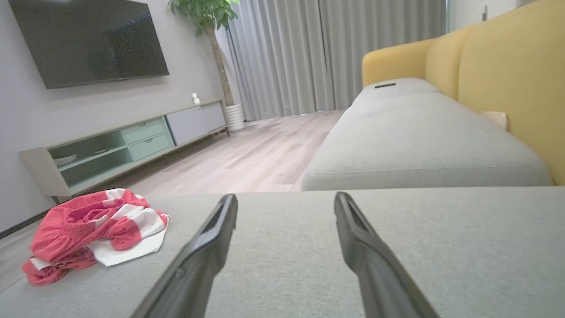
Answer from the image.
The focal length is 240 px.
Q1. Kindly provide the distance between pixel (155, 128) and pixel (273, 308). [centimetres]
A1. That's roughly 241.8 centimetres.

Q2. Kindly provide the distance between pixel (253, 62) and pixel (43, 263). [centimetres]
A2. That's roughly 405.1 centimetres.

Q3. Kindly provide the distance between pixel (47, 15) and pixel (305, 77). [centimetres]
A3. That's roughly 291.8 centimetres.

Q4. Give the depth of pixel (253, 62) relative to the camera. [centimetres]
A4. About 401.1 centimetres.

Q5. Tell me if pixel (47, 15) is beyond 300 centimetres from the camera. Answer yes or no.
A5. no

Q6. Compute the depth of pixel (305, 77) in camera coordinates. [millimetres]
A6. Somewhere near 3793 millimetres.

